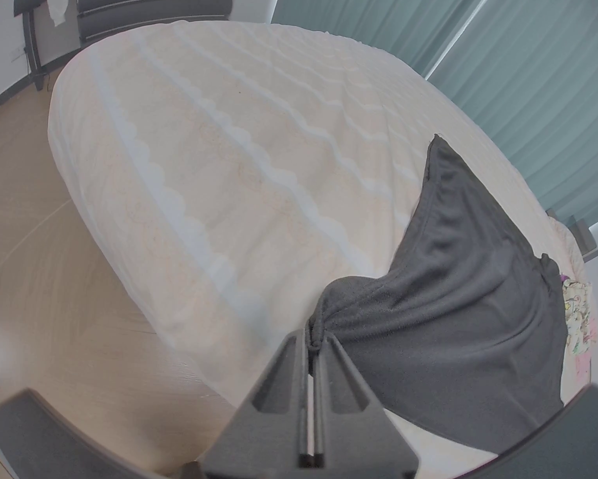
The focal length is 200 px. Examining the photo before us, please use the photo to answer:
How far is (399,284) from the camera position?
0.464 ft

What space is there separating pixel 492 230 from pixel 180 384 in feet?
2.243

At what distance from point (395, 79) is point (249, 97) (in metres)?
0.597

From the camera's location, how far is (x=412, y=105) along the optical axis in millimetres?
401

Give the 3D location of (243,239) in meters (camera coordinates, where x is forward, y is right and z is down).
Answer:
(0.123, -0.034, 0.000)

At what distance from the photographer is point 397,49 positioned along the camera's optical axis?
1034 millimetres

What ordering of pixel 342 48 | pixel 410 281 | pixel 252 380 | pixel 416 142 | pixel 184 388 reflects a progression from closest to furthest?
pixel 252 380 → pixel 410 281 → pixel 416 142 → pixel 184 388 → pixel 342 48

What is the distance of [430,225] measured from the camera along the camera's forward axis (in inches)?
7.43

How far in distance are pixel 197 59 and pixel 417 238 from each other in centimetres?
35.3

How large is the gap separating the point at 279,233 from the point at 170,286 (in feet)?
0.243

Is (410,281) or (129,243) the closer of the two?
(129,243)

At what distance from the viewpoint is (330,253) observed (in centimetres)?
13.8

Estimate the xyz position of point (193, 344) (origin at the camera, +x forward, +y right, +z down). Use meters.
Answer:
(0.105, -0.062, 0.062)

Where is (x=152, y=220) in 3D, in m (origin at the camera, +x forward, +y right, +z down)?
(0.112, -0.092, -0.011)

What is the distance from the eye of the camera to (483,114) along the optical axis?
93.5 cm

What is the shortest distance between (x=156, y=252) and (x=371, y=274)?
142mm

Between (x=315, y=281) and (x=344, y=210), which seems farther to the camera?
(x=344, y=210)

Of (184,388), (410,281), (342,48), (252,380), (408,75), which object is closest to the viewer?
(252,380)

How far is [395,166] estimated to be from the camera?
223 mm

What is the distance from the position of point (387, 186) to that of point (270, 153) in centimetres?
12.0

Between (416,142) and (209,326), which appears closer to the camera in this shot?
(209,326)

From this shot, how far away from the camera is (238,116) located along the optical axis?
0.170 meters

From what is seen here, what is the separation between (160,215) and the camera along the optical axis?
11.4 cm
